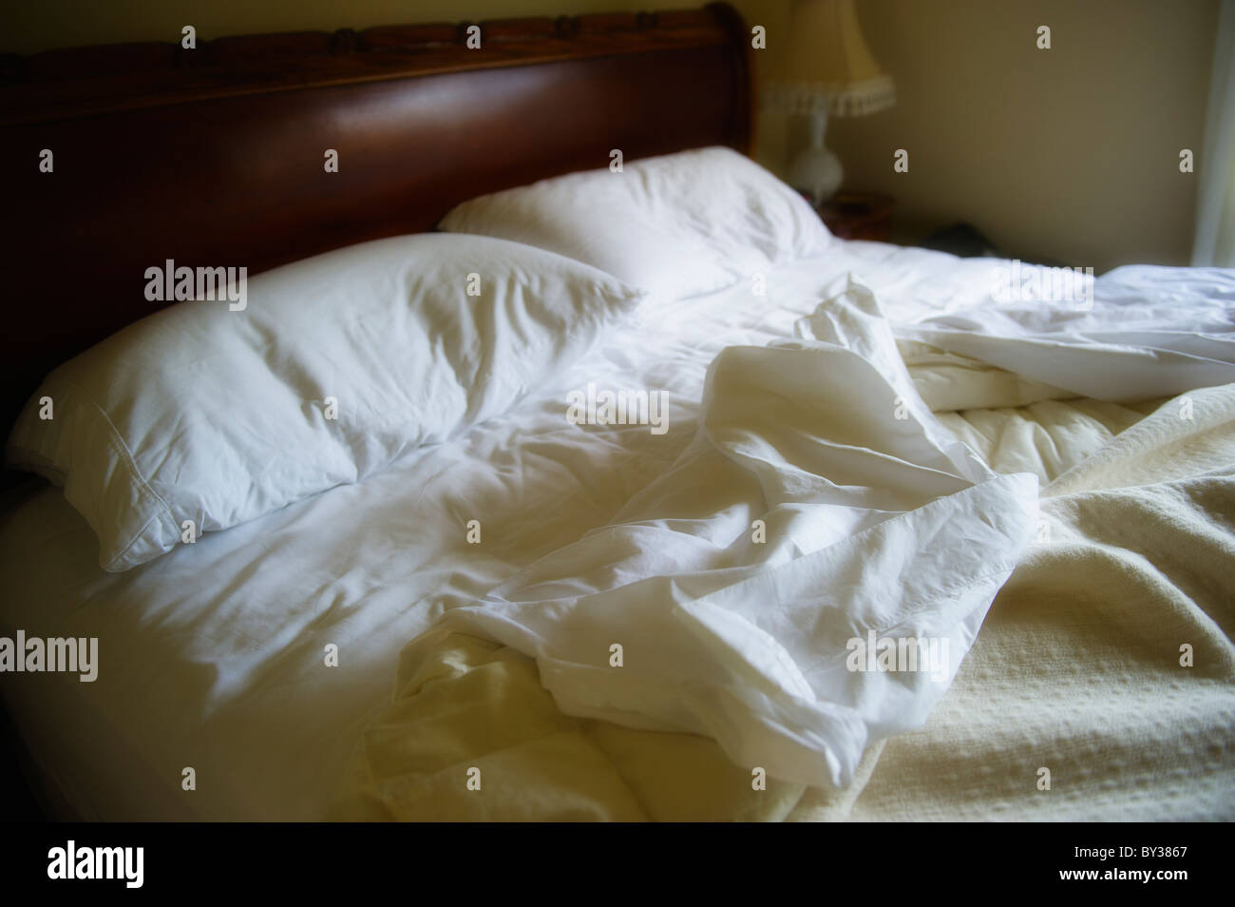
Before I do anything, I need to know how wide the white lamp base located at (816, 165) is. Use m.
Close to 0.11 metres.
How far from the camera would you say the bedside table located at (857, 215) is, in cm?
About 240 centimetres from the camera.
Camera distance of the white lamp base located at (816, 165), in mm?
It's roughly 2382 millimetres from the lens.
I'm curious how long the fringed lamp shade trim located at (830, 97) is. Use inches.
Roughly 11 inches at its longest.
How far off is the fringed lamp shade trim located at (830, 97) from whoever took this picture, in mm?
It's 2262 millimetres away.
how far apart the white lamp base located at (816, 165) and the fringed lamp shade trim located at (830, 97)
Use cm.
Roughly 16 centimetres in a straight line.
